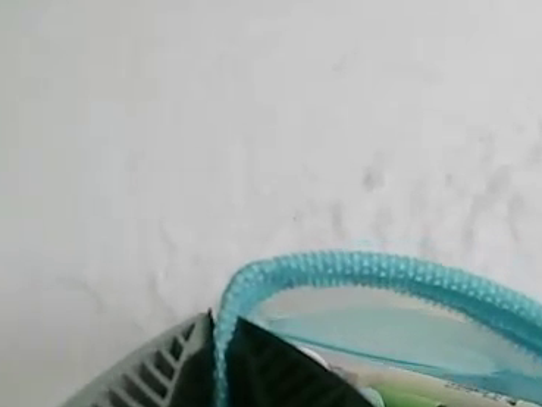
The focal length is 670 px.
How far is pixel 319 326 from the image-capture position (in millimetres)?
252

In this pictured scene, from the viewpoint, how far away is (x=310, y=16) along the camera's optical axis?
0.365m

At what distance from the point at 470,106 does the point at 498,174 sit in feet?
0.125

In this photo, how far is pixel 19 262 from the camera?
1.077 ft

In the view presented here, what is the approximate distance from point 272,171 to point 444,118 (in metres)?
0.091

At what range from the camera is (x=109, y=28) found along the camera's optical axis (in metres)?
0.370

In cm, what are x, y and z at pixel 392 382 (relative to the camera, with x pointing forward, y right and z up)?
(23.0, 4.1, -6.1)

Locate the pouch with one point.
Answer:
[400,278]

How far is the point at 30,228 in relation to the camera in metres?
0.334

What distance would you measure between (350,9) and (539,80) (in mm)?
104

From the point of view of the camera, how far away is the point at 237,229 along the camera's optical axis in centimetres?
32.7

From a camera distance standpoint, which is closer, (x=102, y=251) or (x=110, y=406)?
(x=110, y=406)

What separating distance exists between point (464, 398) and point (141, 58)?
0.238m

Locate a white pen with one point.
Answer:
(416, 384)

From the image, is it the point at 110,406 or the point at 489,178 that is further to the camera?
the point at 489,178

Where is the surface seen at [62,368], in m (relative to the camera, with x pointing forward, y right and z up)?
(0.310, -0.097, -0.077)

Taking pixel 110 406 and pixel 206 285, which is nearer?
pixel 110 406

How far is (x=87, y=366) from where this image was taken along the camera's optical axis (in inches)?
12.17

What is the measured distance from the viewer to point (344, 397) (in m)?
0.109
